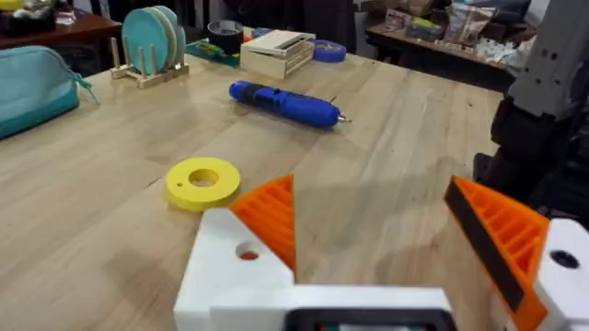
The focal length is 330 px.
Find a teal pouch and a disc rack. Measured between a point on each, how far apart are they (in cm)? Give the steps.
Teal pouch: at (32, 87), depth ≈ 47.4 cm
Disc rack: at (147, 81), depth ≈ 63.1 cm
Gap across the image ≈ 10.8 cm
Depth gap = 63.1 - 47.4 = 15.7 cm
Straight-line distance = sqrt(gap across the image^2 + depth gap^2) = sqrt(10.8^2 + 15.7^2) = 19.1 cm
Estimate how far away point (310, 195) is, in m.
0.44
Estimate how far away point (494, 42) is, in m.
1.62
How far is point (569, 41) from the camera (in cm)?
31.2
